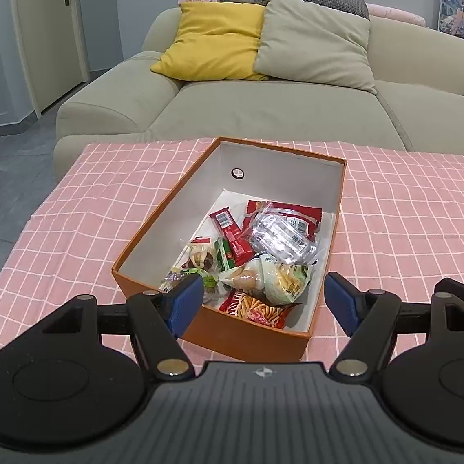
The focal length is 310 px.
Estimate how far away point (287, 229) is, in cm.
44.2
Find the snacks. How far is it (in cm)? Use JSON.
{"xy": [263, 259], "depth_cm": 36.7}
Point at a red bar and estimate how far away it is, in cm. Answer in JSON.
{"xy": [231, 229], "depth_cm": 46.7}
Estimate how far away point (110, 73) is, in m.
0.938
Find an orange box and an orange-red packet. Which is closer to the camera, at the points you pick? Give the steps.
Orange box: pixel (164, 221), depth: about 38.0 cm
Orange-red packet: pixel (257, 307), depth: about 33.6 cm
Comparison: 33.6 < 38.0
Answer: orange-red packet
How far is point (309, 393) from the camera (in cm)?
5.3
